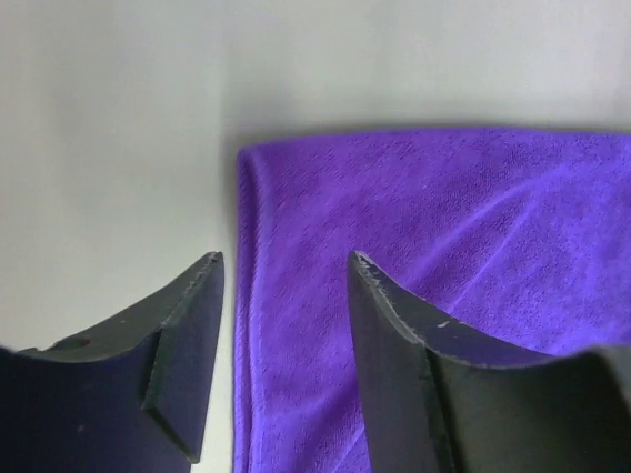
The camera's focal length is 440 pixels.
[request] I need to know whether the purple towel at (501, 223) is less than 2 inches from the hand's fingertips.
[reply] nope
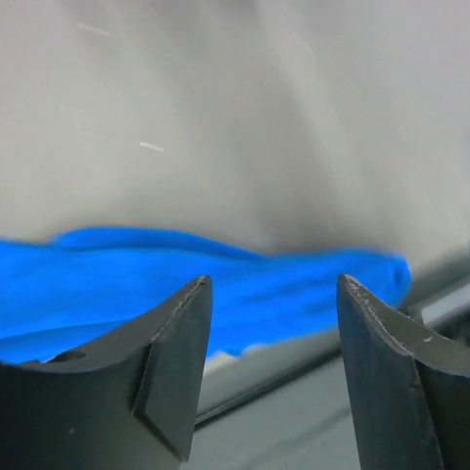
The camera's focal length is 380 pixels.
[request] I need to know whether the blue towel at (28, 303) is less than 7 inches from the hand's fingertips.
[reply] nope
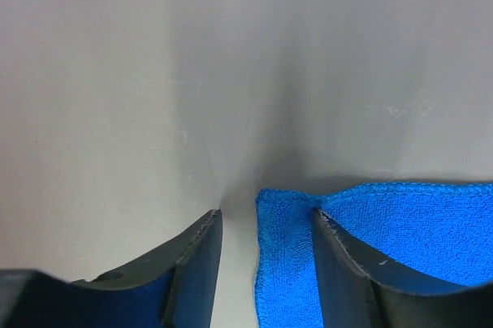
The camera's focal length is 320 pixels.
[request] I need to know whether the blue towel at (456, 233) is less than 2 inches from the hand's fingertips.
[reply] nope
